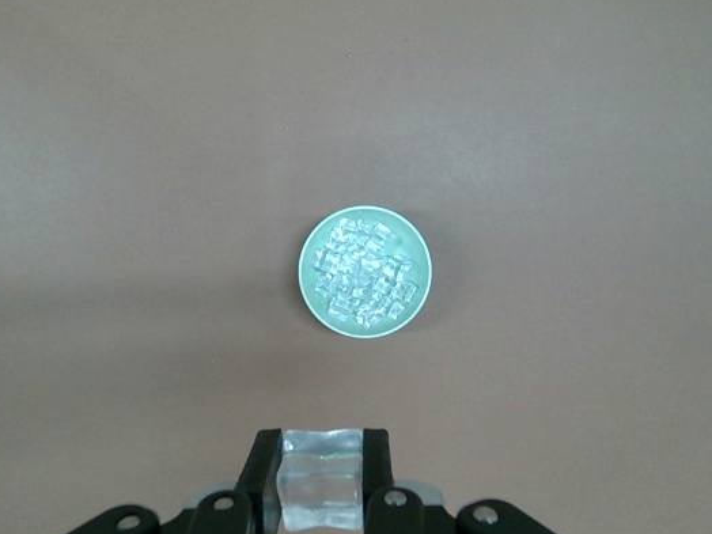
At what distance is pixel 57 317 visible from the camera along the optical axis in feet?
1.95

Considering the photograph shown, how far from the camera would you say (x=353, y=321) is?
0.57m

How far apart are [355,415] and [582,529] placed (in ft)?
1.00

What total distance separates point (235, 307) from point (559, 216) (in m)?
0.37

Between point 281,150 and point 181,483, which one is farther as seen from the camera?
point 181,483

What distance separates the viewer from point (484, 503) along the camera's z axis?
11.2cm

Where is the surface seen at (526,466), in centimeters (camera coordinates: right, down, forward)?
(20.0, 23.4, 61.3)

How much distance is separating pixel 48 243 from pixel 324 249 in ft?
1.02

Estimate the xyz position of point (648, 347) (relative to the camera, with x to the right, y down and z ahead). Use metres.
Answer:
(0.334, 0.092, 0.596)

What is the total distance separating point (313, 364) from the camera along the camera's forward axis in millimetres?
600

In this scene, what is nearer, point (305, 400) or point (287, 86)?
point (287, 86)

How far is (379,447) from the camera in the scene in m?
0.14

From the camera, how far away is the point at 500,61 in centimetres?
56.2

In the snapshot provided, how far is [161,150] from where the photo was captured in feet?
1.88

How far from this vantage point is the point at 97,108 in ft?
1.87

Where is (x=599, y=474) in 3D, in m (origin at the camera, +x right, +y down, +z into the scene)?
(0.287, 0.245, 0.613)

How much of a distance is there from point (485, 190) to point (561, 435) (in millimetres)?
298

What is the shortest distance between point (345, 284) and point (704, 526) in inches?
20.41

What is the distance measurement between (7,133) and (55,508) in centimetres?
43.8

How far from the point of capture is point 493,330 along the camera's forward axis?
0.59 meters
